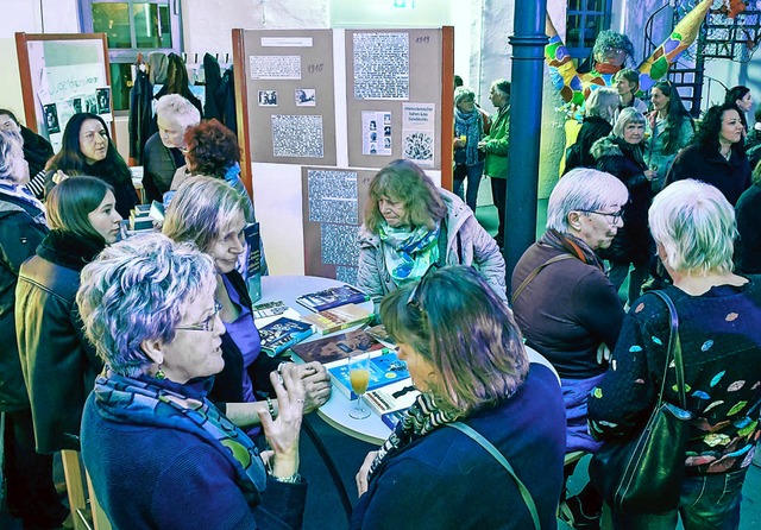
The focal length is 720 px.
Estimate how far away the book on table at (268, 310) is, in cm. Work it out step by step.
Opposite edges: (254, 314), (288, 307)
Actual size ≈ 15.9 cm
Apparent size = √((288 - 254)² + (314 - 307)²) = 35 px
Distance = focal length × actual size / apparent size = 720 × 15.9 / 35 = 327.1 cm
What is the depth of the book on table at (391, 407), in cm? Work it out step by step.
Opposite edges: (374, 410), (411, 380)
Actual size ≈ 16.0 cm
Apparent size = √((411 - 374)² + (410 - 380)²) = 48 px
Distance = focal length × actual size / apparent size = 720 × 16.0 / 48 = 240.0 cm
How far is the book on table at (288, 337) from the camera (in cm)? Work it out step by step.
Opposite edges: (262, 350), (310, 323)
Actual size ≈ 22.2 cm
Apparent size = √((310 - 262)² + (350 - 323)²) = 55 px
Distance = focal length × actual size / apparent size = 720 × 22.2 / 55 = 290.6 cm
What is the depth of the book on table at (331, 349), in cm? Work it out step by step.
Opposite edges: (297, 358), (373, 337)
Actual size ≈ 31.4 cm
Apparent size = √((373 - 297)² + (358 - 337)²) = 79 px
Distance = focal length × actual size / apparent size = 720 × 31.4 / 79 = 286.2 cm
